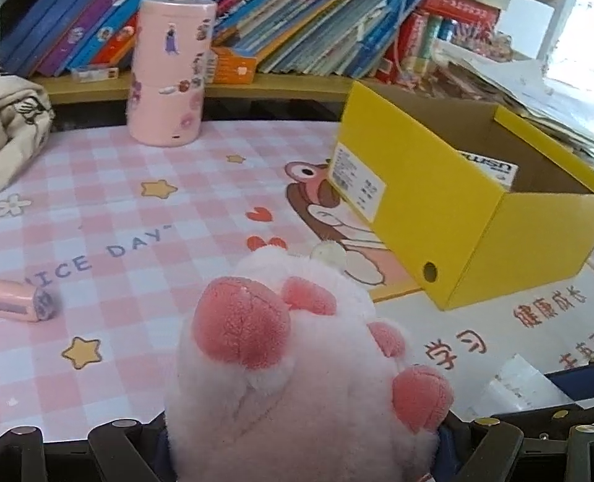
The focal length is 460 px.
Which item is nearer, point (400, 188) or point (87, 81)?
point (400, 188)

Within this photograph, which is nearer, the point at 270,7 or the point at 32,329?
the point at 32,329

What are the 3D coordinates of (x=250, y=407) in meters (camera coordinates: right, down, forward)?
(-0.010, 0.036, 0.094)

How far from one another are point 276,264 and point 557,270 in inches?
16.70

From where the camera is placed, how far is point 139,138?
1.626 feet

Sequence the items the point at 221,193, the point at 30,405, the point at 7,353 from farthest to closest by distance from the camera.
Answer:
1. the point at 221,193
2. the point at 7,353
3. the point at 30,405

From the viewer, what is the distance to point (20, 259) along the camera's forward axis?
31.5 centimetres

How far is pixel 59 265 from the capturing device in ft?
1.050

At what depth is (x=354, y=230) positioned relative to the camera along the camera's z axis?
0.442 m

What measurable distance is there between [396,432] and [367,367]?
0.057ft

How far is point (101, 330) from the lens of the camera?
28.2 centimetres

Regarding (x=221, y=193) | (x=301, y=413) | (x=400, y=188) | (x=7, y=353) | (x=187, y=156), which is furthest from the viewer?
(x=187, y=156)

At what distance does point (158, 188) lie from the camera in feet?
1.413

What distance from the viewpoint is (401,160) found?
0.402 metres

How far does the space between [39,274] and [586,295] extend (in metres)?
0.548

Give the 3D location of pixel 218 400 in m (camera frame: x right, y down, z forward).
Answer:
(-0.017, 0.034, 0.094)

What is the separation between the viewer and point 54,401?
0.231 metres

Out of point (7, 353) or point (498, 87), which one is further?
point (498, 87)

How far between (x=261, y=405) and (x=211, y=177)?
0.394m

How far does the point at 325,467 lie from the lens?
0.096 metres

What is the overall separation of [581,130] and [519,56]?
254 millimetres

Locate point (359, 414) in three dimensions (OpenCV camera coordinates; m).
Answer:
(0.014, 0.039, 0.099)

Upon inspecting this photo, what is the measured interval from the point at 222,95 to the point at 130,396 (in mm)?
450
